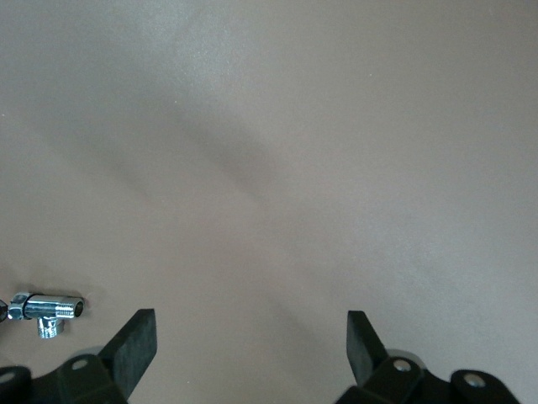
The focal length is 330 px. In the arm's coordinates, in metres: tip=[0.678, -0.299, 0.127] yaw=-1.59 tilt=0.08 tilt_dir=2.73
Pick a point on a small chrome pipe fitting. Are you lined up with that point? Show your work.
Small chrome pipe fitting: pixel (44, 307)
Where the gripper would land: (264, 252)
Gap right in the image ≈ -0.201 m
Gap up in the image ≈ -0.047 m
Image right, in the arm's axes = (cos(yaw), sin(yaw)) = (cos(-1.59), sin(-1.59)) = (-0.019, -1.000)
Image up, in the arm's axes = (-sin(yaw), cos(yaw)) = (1.000, -0.019)
Move = gap right × image right + gap up × image up = -0.201 × (-0.019, -1.000) + (-0.047) × (1.000, -0.019) = (-0.043, 0.202) m
Goal = tip + move = (0.678, -0.299) + (-0.043, 0.202) = (0.635, -0.097) m
Length of the move = √((-0.043)² + 0.202²) = 0.207 m
Lined up (within 0.02 m)? 0.207 ≥ 0.02, so no
